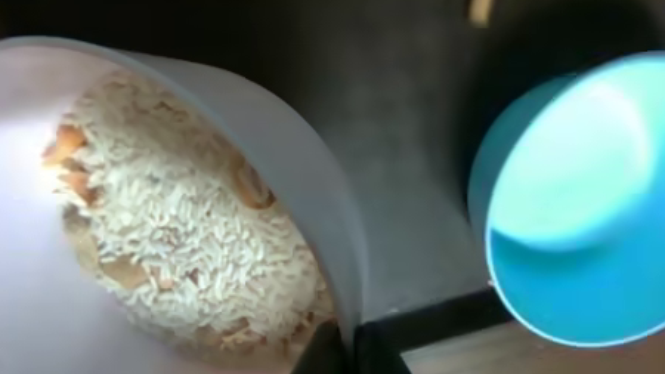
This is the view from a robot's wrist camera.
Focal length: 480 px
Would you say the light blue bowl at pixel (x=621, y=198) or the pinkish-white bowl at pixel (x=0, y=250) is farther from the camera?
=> The light blue bowl is the farther one.
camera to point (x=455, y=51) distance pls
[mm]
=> About 203 millimetres.
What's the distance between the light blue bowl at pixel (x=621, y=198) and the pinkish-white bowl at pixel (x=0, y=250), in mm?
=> Straight line: 249 millimetres.
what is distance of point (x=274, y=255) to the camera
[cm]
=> I'd estimate 13.6 centimetres.
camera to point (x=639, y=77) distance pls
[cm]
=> 19.2 centimetres or so.
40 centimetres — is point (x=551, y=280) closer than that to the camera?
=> yes
